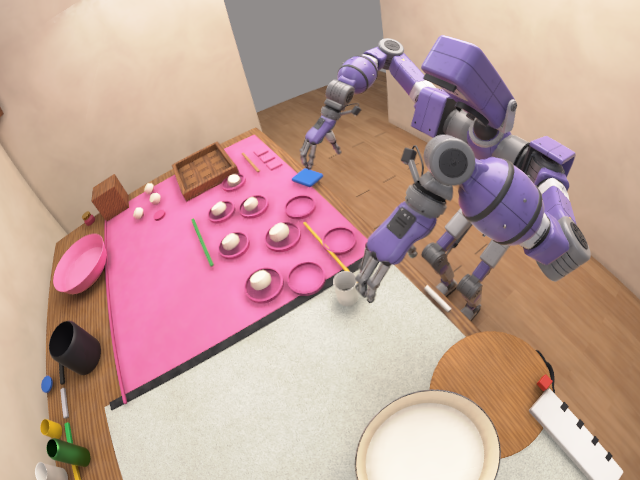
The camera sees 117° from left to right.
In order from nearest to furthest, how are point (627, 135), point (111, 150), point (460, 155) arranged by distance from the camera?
point (460, 155) → point (627, 135) → point (111, 150)

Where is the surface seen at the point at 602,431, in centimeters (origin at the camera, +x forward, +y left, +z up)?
(88.1, -140.6, -95.3)

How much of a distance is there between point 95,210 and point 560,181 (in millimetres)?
2506

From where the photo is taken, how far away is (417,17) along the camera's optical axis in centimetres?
183.4

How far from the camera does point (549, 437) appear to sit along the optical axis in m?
0.501

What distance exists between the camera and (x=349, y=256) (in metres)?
0.974

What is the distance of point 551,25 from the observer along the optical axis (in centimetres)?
106.2

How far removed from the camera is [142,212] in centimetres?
129.3

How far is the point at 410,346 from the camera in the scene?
74.9 centimetres

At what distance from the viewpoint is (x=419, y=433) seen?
1.594ft

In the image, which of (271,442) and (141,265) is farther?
(141,265)

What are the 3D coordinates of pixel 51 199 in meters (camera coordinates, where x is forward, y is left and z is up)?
(1.570, 1.837, 0.277)

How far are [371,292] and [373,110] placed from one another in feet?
10.047

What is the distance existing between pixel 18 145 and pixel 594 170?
3493mm

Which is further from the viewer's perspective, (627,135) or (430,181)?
(627,135)

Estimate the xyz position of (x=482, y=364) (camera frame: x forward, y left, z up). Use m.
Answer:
(0.669, -0.408, -0.313)

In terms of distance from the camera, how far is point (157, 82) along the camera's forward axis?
1596 millimetres

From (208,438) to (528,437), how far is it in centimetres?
79.0

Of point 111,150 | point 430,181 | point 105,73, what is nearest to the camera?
point 430,181

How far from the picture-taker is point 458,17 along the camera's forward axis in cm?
155.3

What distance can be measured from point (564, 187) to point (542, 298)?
48.43 inches

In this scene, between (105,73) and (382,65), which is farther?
(105,73)

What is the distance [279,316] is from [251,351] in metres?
0.129
